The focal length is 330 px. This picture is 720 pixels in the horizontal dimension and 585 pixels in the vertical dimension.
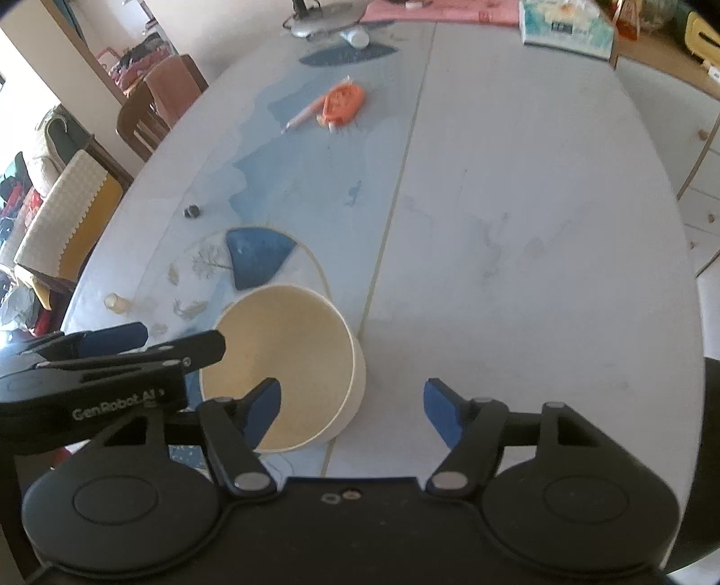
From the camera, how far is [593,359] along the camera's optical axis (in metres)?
0.200

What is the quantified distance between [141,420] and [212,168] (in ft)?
1.391

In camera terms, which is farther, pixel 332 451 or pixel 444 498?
pixel 332 451

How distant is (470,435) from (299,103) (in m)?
0.488

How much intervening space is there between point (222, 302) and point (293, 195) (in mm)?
133

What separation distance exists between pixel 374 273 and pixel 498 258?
0.342 feet

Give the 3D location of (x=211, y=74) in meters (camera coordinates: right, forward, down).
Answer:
(-0.525, 0.938, -0.863)

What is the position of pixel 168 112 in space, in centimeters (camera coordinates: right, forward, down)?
(-61.1, 84.4, -64.1)

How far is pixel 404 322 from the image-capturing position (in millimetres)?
252

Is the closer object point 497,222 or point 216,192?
point 497,222

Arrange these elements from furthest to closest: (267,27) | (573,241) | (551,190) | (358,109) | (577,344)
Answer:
(267,27), (358,109), (551,190), (573,241), (577,344)

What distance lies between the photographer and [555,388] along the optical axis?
0.662 ft

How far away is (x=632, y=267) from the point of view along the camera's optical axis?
8.39 inches

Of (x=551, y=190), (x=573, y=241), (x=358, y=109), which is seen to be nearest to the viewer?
(x=573, y=241)

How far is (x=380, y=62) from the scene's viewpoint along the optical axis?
0.423m

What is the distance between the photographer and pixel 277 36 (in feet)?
2.010

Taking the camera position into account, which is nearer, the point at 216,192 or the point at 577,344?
the point at 577,344

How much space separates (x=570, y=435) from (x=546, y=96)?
0.432m

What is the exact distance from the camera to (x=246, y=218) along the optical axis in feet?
1.127

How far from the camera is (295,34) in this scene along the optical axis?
56.7 cm

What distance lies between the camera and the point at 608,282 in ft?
0.710

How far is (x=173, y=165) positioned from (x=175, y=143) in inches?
2.95

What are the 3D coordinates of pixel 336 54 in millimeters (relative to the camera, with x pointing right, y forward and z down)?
(-30, 472, -449)
